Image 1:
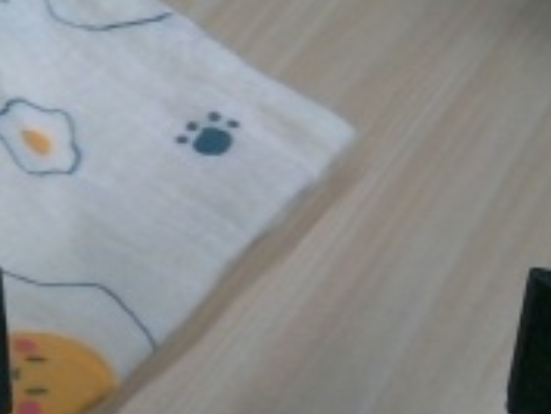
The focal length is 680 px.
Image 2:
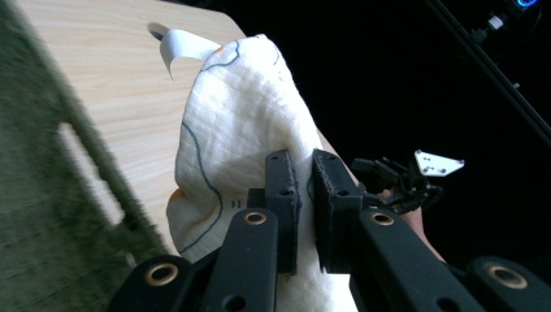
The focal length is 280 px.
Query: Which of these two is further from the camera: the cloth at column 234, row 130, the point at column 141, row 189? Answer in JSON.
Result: {"estimate": "point at column 141, row 189"}
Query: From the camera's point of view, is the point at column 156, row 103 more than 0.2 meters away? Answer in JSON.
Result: {"estimate": true}
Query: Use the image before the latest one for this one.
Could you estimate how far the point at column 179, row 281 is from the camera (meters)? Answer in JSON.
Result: {"estimate_m": 0.170}
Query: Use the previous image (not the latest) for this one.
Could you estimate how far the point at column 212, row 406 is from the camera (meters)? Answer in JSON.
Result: {"estimate_m": 0.162}
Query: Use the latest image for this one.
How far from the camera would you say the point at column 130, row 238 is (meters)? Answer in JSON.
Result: {"estimate_m": 0.174}
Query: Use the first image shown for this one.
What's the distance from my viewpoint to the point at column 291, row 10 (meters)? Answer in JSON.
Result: {"estimate_m": 0.262}
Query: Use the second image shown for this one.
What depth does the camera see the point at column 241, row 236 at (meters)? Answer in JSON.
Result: {"estimate_m": 0.063}
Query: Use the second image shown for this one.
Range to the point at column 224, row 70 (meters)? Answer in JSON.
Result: {"estimate_m": 0.109}
